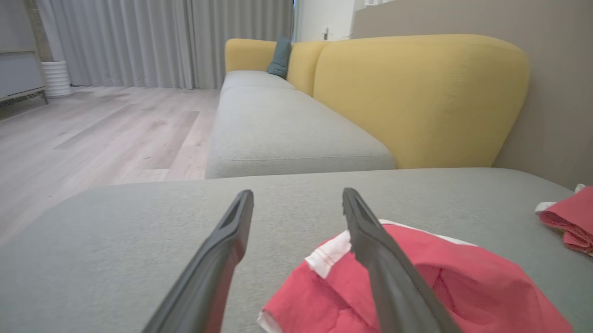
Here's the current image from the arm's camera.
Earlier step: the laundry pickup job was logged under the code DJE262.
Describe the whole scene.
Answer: Two dark gripper fingers point over the grey seat of a sofa with yellow backrests. A red cloth with white edging lies in front, and another piece of red fabric is at the right edge. Behind are a wood-look floor, grey curtains and a dark teal cushion at the far end of the sofa.
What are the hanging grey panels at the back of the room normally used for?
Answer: Curtains are used to block light and give privacy at a window.
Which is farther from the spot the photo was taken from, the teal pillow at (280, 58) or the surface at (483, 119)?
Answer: The teal pillow at (280, 58)
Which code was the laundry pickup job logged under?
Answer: The laundry pickup job was logged under the code DJE262.
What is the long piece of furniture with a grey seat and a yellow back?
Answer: A sofa
